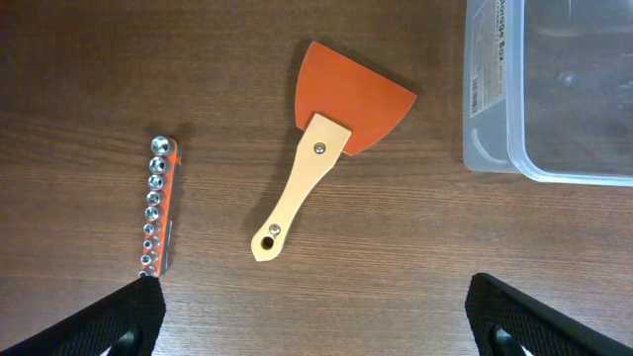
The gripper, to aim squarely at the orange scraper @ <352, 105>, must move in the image up.
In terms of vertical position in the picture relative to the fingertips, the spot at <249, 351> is further down.
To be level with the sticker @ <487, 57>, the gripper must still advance 16cm.
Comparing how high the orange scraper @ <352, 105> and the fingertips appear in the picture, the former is higher.
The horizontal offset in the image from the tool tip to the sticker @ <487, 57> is 12cm right.
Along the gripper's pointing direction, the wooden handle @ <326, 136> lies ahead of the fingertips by 18cm.
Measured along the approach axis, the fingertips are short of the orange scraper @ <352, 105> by 19cm.
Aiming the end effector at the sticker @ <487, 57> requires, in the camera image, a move up.
